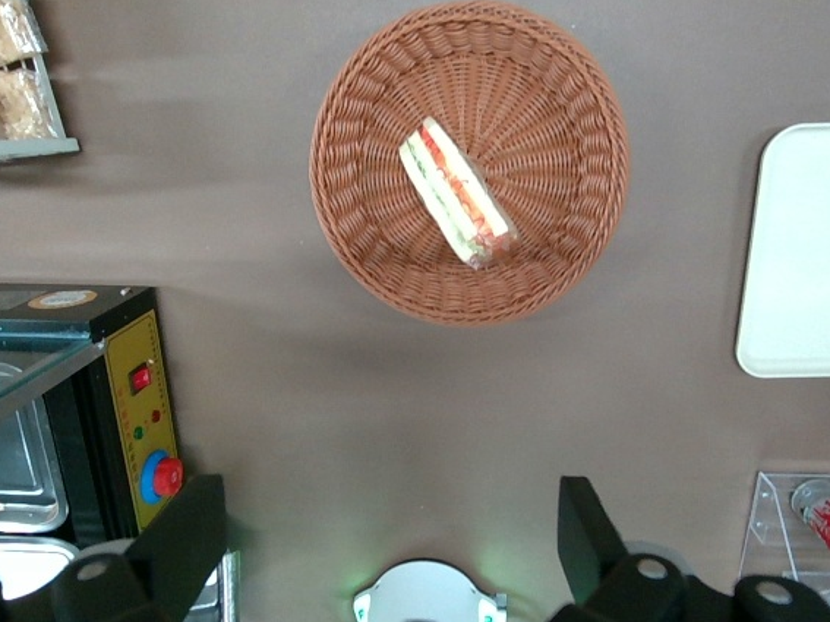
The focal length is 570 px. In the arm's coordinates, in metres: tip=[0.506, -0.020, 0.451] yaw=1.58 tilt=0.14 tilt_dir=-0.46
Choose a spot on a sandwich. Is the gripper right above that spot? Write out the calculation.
Sandwich: at (455, 193)
Spot straight below the gripper: (452, 229)
Error right in the image ≈ 0.006 m
Error up in the image ≈ 0.046 m
Image right, in the arm's axes = (cos(yaw), sin(yaw)) = (cos(1.58), sin(1.58)) = (-0.009, 1.000)
Image up, in the arm's axes = (-sin(yaw), cos(yaw)) = (-1.000, -0.009)
Move = error right × image right + error up × image up = 0.006 × (-0.009, 1.000) + 0.046 × (-1.000, -0.009) = (-0.046, 0.006) m
Target = tip + move = (0.506, -0.020) + (-0.046, 0.006) = (0.460, -0.014) m
Length of the move = √((-0.046)² + 0.006²) = 0.046 m
Lined up (within 0.02 m)? 0.046 ≥ 0.02, so no
